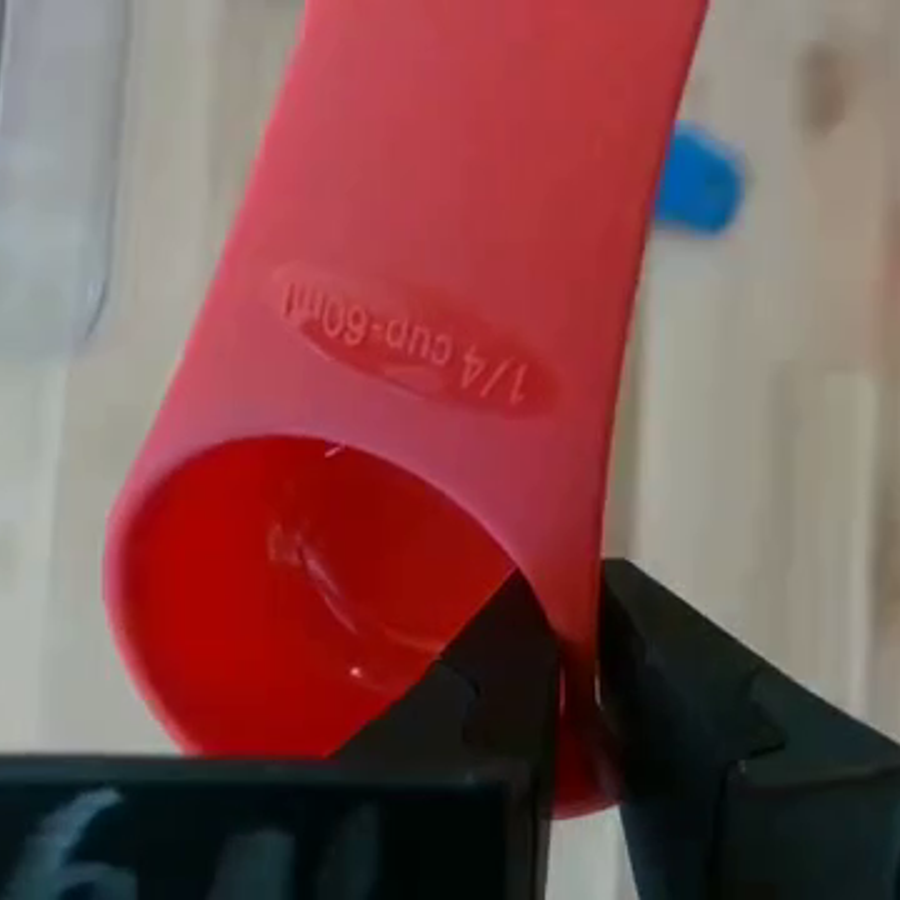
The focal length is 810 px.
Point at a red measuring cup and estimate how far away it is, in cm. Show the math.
Position in the image: (496, 163)
Edges: (192, 334), (614, 403)
Size in the image = √((614 - 192)² + (403 - 334)²) = 428 px
True size ≈ 4.5 cm
Depth = focal length · true size / size in the image = 810 · 4.5 / 428 = 8.5 cm
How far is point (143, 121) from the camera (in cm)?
31.9
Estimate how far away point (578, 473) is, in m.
0.09
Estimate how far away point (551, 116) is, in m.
0.08
